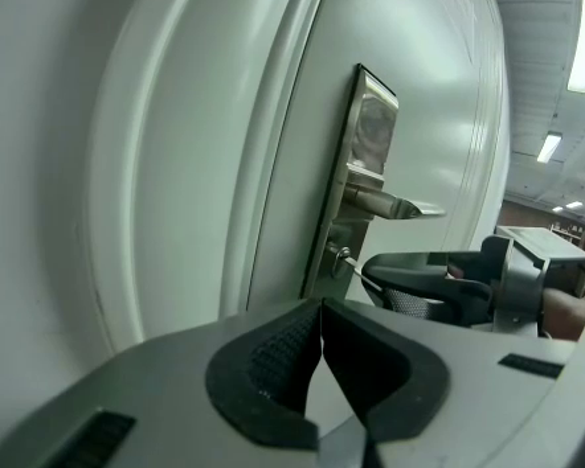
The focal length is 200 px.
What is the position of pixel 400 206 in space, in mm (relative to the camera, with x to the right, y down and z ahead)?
(91, -21, 153)

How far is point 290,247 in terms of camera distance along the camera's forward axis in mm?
185

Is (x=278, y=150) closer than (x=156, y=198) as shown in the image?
No

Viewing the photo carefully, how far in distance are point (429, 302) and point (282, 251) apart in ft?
0.45

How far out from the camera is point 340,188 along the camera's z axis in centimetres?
17.6

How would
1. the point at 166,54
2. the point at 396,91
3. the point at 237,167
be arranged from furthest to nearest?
1. the point at 396,91
2. the point at 237,167
3. the point at 166,54

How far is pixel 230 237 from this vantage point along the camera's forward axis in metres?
0.14

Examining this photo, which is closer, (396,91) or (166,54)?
(166,54)

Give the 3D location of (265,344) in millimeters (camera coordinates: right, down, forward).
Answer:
(-10, 40, 70)

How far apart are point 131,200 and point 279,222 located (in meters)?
0.11

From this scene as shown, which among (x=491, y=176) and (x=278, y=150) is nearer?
(x=278, y=150)

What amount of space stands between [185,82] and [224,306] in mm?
160

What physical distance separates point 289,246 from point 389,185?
157mm

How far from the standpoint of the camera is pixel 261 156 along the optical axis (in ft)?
0.44

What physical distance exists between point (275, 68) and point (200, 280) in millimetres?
157

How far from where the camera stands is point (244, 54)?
0.09 metres

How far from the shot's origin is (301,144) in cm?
15.0

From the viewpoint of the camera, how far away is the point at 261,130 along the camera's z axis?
0.406 ft

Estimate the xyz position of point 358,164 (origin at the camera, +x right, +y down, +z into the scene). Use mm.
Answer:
(62, -66, 176)

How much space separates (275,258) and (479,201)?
929 mm

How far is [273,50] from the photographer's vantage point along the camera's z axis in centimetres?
10.1

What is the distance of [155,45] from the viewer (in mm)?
57

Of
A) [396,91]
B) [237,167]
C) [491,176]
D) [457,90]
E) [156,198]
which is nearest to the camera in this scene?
[156,198]
